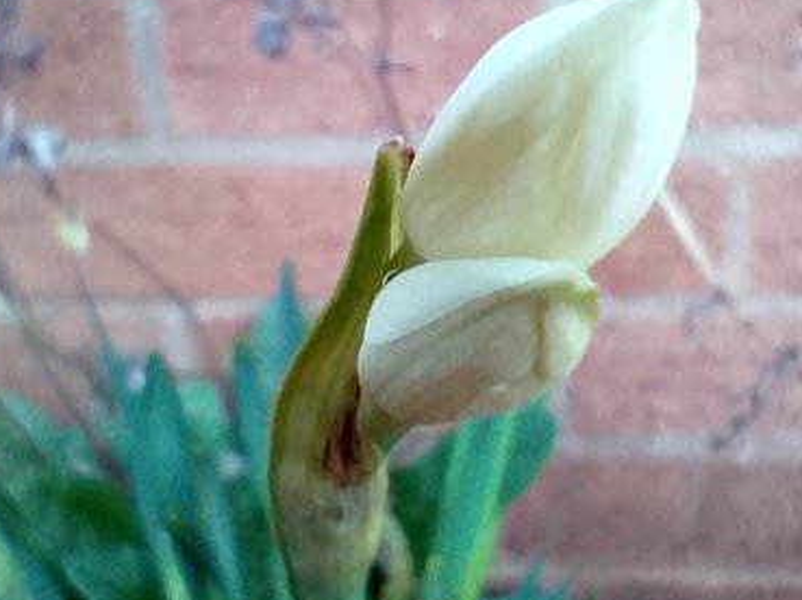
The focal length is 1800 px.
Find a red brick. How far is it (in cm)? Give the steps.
Pixel: (331, 66)
Edge pixels: (170, 83), (535, 9)
Size in pixels = √((535 - 170)² + (83 - 9)²) = 372 px
True size ≈ 19.6 cm
Distance from the camera = focal length × true size / size in pixels = 1800 × 19.6 / 372 = 94.8 cm
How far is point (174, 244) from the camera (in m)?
1.01
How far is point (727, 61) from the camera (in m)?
0.92
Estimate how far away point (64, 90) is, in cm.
97.1
